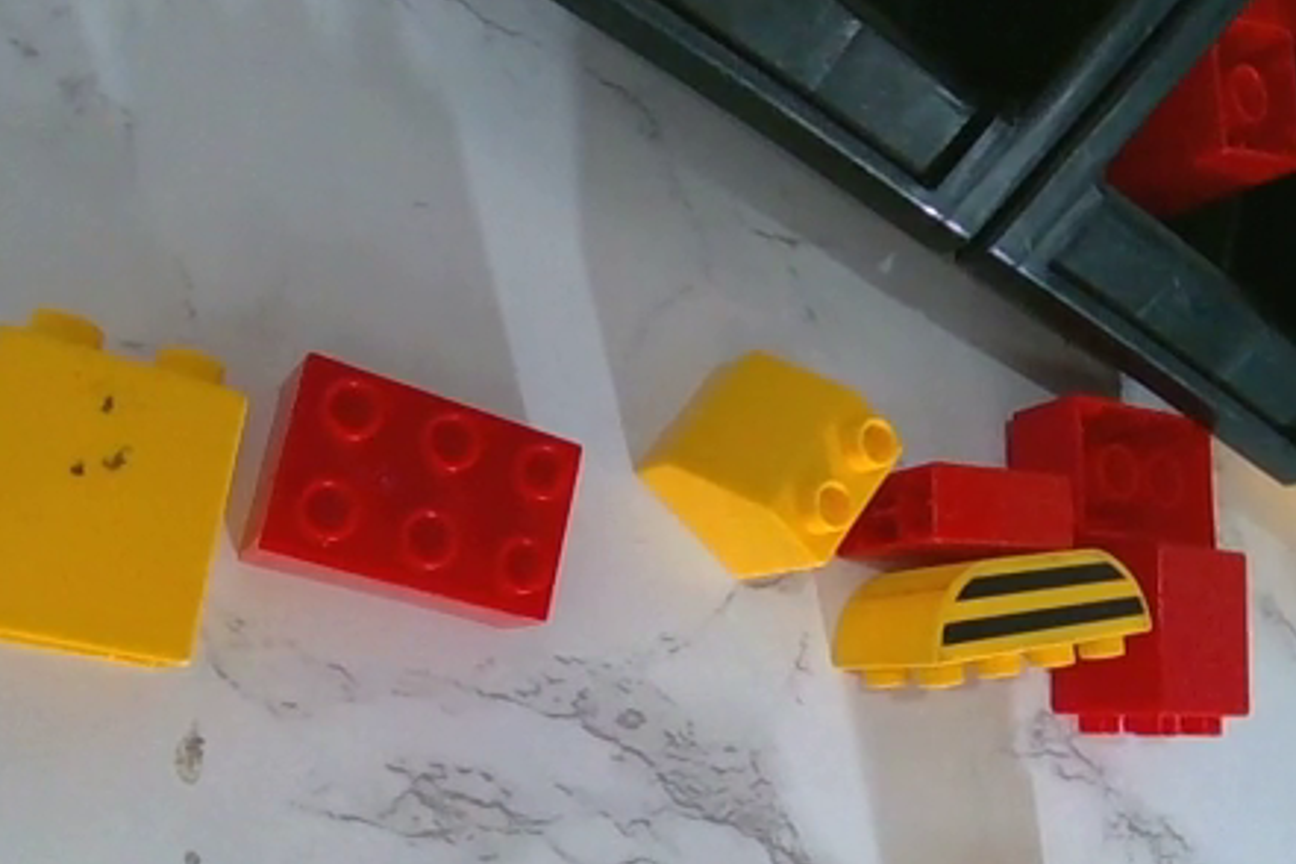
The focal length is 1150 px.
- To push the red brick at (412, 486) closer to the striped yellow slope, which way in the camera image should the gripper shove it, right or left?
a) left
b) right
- b)
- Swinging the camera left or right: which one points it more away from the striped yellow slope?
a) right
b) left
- b)
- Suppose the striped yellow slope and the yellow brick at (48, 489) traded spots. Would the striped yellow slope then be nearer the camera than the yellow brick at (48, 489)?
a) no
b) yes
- b)
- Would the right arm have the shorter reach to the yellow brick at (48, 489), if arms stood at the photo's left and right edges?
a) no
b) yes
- a)
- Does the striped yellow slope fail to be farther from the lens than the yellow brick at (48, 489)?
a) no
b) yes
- a)
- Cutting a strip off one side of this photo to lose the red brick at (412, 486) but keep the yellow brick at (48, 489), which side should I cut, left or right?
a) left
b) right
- b)
